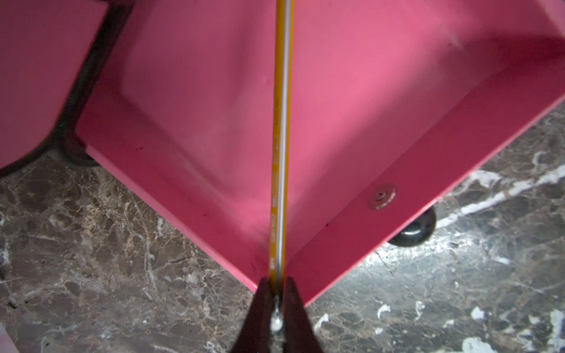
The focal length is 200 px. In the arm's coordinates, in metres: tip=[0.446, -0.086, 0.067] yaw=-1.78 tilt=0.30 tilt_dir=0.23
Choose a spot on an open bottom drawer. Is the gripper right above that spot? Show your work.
Open bottom drawer: pixel (382, 92)
Going straight down, the gripper lands at: (284, 241)
Gap right in the picture: about 0.053 m
Gap up in the picture: about 0.089 m
Picture right, in the arm's axes = (cos(yaw), sin(yaw)) = (cos(-1.78), sin(-1.78)) = (-0.208, -0.978)
Picture up, in the arm's axes = (-sin(yaw), cos(yaw)) = (0.978, -0.208)
Move = gap right * picture right + gap up * picture up = 0.053 * (-0.208, -0.978) + 0.089 * (0.978, -0.208) = (0.076, -0.070) m
Goal = tip + move = (0.446, -0.086) + (0.076, -0.070) = (0.522, -0.156) m
Length of the move = sqrt(0.076^2 + (-0.070)^2) = 0.103 m
Lined up (within 0.02 m)? 0.103 >= 0.02, so no
